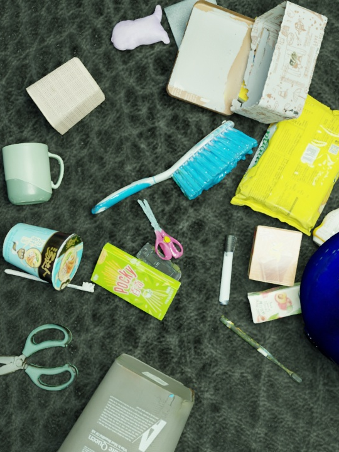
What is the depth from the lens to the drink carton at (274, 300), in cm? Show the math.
Opposite edges: (250, 308), (299, 298)
Physical span across the view ≈ 9.0 cm
Span in pixels = sqrt((299 - 250)^2 + (308 - 298)^2) = 50 px
Focal length ≈ 580 px
Distance from the camera = focal length * physical span / span in pixels = 580 * 9.0 / 50 = 104.4 cm
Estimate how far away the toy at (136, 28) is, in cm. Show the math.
Opposite edges: (111, 41), (163, 27)
Physical span across the view ≈ 10.1 cm
Span in pixels = sqrt((163 - 111)^2 + (41 - 27)^2) = 54 px
Distance from the camera = focal length * physical span / span in pixels = 580 * 10.1 / 54 = 108.5 cm
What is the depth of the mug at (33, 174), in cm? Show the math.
Opposite edges: (32, 142), (32, 204)
Physical span across the view ≈ 11.7 cm
Span in pixels = 204 - 142 = 62 px
Distance from the camera = focal length * physical span / span in pixels = 580 * 11.7 / 62 = 109.5 cm
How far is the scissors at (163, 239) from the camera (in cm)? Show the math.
Opposite edges: (137, 200), (181, 256)
Physical span across the view ≈ 13.3 cm
Span in pixels = sqrt((181 - 137)^2 + (256 - 200)^2) = 71 px
Distance from the camera = focal length * physical span / span in pixels = 580 * 13.3 / 71 = 108.6 cm
